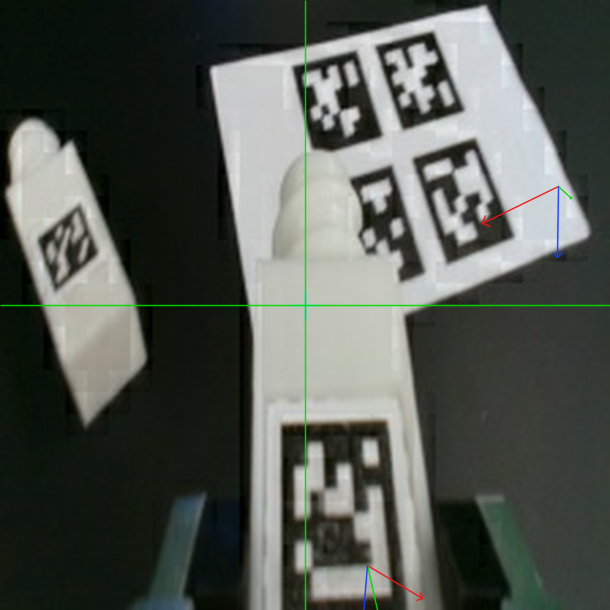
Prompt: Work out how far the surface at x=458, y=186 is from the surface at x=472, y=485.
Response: 10.9 centimeters

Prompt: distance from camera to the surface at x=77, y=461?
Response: 18.8 centimeters

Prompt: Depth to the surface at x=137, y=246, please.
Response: 22.6 centimeters

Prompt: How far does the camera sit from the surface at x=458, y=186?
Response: 26.6 centimeters

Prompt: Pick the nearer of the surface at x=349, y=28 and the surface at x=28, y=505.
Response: the surface at x=28, y=505

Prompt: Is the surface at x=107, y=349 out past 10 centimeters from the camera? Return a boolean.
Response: true

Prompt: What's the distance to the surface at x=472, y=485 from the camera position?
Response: 20.4 centimeters

